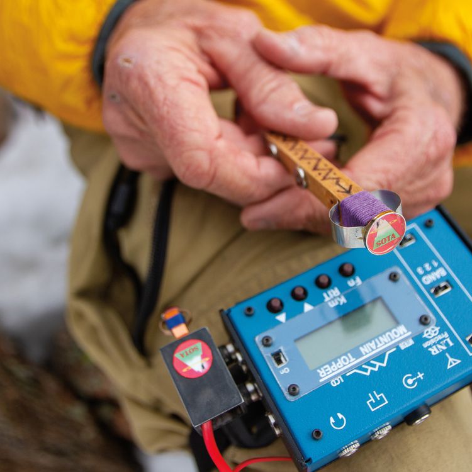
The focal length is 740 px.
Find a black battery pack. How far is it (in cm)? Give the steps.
Position in the image: (201, 377)
Endpoints: (184, 337), (219, 416)
Apparent span = sqrt((219 - 184)**2 + (416 - 337)**2) = 86 px
Actual span ~ 3.4 cm
Depth = focal length * actual span / apparent span = 740 * 3.4 / 86 = 29.3 cm
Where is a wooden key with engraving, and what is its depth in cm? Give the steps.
Position in the image: (343, 197)
Endpoints: (265, 133), (397, 244)
Apparent span = sqrt((397 - 265)**2 + (244 - 133)**2) = 172 px
Actual span ~ 6.7 cm
Depth = focal length * actual span / apparent span = 740 * 6.7 / 172 = 28.8 cm
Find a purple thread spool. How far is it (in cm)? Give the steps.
Position in the image: (360, 209)
Endpoints: (340, 214), (384, 203)
Apparent span = sqrt((384 - 340)**2 + (214 - 203)**2) = 45 px
Actual span ~ 1.7 cm
Depth = focal length * actual span / apparent span = 740 * 1.7 / 45 = 28.0 cm
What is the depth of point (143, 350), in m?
0.39
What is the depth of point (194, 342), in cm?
30.1
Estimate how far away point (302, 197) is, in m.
0.35
